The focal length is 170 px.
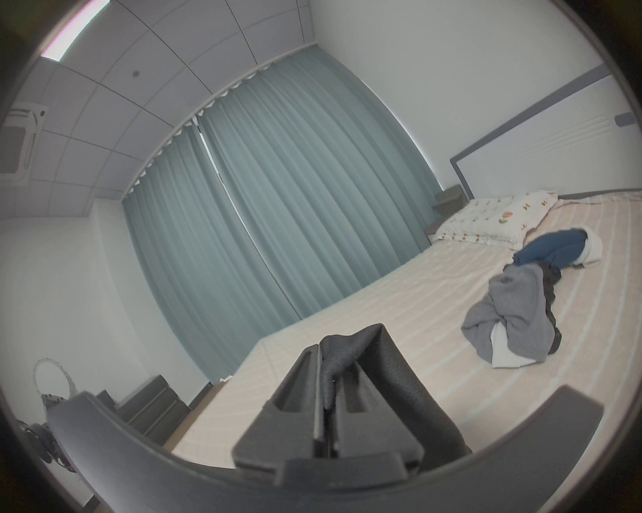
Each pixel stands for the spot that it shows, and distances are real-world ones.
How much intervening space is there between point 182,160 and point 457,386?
2560 mm

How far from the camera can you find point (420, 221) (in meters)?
1.406

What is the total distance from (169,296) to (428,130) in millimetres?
3076

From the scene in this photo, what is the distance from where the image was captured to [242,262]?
148.8 centimetres

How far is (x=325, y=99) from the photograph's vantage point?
1.296 m

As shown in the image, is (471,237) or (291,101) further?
(291,101)

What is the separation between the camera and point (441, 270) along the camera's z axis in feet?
2.307

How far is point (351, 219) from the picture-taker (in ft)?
4.560

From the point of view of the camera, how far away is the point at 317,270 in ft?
4.751

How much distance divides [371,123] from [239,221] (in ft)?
4.934

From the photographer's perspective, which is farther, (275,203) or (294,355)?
(275,203)

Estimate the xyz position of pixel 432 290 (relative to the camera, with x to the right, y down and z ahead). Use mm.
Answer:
(457, 138, 620)

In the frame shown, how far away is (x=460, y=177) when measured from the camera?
3.236 ft

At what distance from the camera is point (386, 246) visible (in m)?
1.391

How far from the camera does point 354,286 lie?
143.9cm

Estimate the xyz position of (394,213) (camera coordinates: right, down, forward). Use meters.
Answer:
(0.619, -0.358, 1.366)

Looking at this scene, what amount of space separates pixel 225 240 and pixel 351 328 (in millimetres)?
1350

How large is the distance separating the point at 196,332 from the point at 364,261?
200.8cm

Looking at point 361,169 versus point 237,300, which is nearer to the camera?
point 361,169

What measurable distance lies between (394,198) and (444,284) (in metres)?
0.986

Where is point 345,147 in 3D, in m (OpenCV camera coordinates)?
(0.214, -0.942, 1.335)
